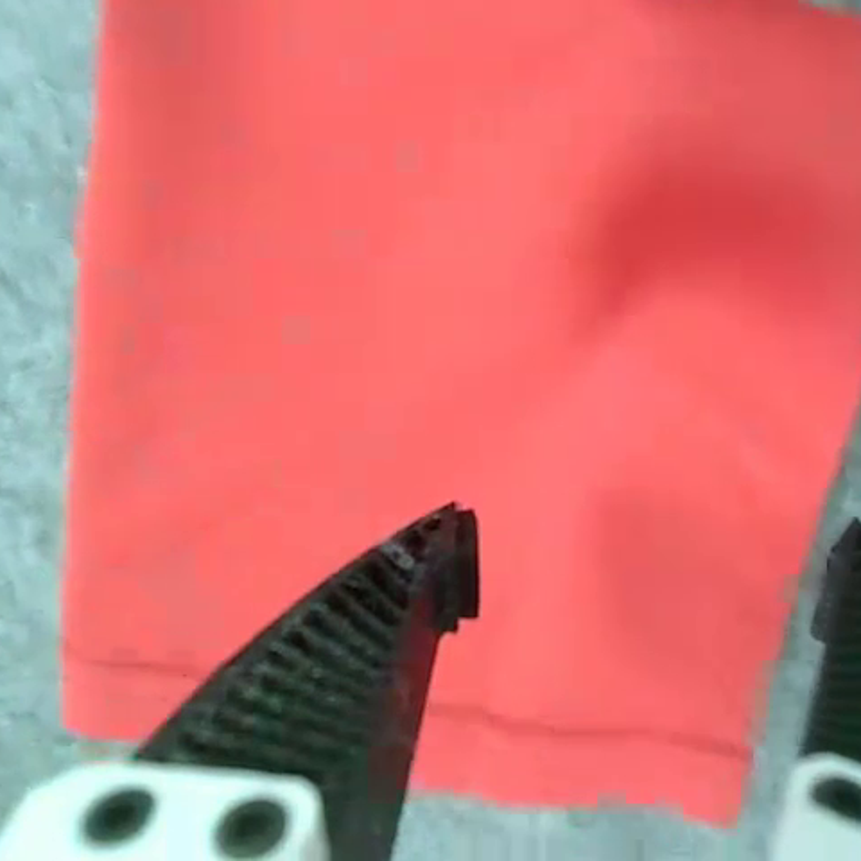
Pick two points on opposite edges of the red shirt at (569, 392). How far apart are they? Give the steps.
Actual size ≈ 17.1 cm
Edges: (79, 346), (852, 420)
Size in the image = √((852 − 79)² + (420 − 346)²) = 777 px
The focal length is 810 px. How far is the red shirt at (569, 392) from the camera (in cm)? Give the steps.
Distance = focal length × actual size / size in the image = 810 × 17.1 / 777 = 17.8 cm
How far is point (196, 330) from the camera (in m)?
0.179
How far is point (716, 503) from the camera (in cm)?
18.4
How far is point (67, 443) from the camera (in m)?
0.193
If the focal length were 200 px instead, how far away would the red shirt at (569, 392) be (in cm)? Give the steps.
Distance = focal length × actual size / size in the image = 200 × 17.1 / 777 = 4.4 cm
